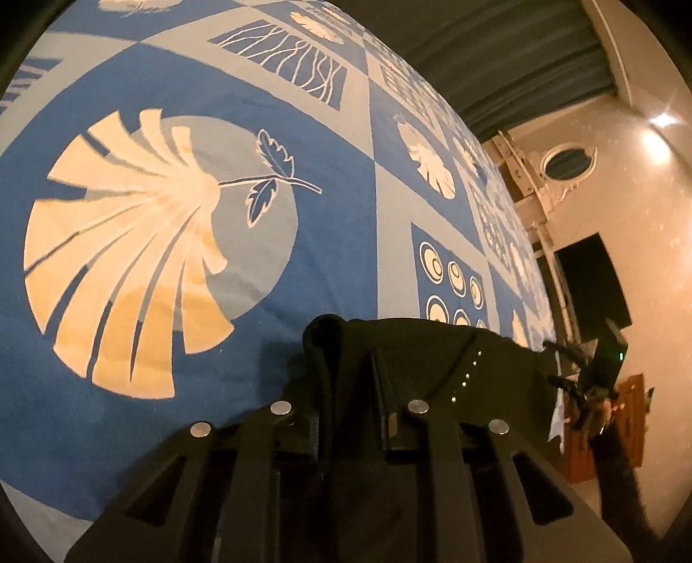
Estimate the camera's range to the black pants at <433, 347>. 15.2 centimeters.
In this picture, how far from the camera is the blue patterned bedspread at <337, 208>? 14.6 centimeters.
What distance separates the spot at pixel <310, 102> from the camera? 16.8 centimeters.
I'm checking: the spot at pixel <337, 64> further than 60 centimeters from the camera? Nope.
